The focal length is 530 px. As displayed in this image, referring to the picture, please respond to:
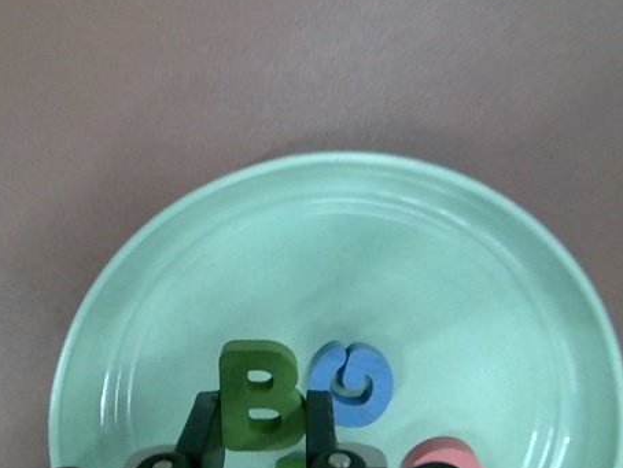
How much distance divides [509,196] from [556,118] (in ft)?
0.107

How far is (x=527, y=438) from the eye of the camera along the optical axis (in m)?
0.204

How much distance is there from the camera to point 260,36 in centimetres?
18.7

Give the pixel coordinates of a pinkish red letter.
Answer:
(448,460)

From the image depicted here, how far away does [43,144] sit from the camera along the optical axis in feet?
0.621

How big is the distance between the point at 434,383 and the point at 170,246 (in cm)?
11.1

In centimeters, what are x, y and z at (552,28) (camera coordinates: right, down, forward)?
(8.6, -7.4, 19.0)

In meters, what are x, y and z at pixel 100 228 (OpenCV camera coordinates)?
(-0.078, -0.002, 0.194)

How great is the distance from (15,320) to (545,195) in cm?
20.4

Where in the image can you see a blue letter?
[351, 384]

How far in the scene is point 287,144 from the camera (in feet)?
0.631

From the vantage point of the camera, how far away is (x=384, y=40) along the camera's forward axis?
0.189 m

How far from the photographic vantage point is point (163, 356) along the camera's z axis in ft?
0.644

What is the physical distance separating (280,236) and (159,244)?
0.139 feet

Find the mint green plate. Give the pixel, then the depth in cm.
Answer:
(459, 265), 19.4 cm

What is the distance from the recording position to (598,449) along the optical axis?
189mm

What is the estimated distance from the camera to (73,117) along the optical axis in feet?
0.618
